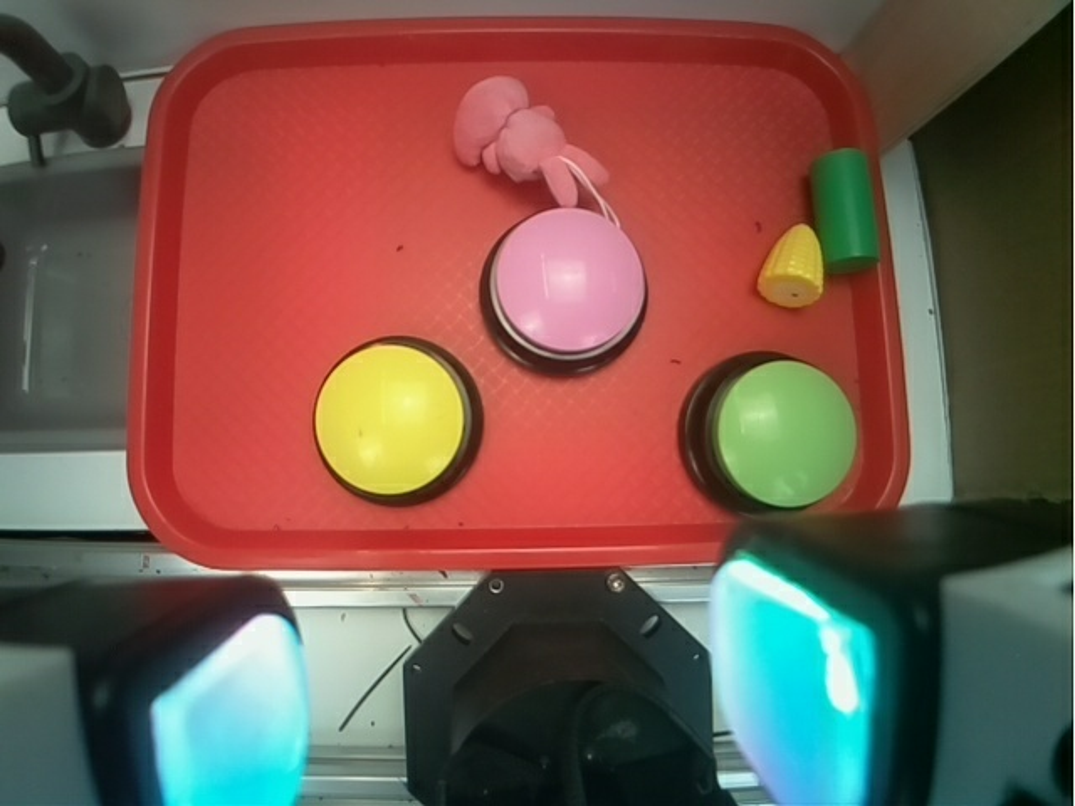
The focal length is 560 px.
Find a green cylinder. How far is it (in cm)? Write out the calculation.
Location: (845, 214)
Endpoints: (836, 151), (853, 271)
Span in pixels = √((853 - 836)² + (271 - 151)²) = 121 px
Real span ≈ 6.6 cm
Depth = focal length × real span / span in pixels = 560 × 6.6 / 121 = 30.5 cm
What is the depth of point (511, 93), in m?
0.280
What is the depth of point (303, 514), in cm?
29.4
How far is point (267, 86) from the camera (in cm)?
31.4
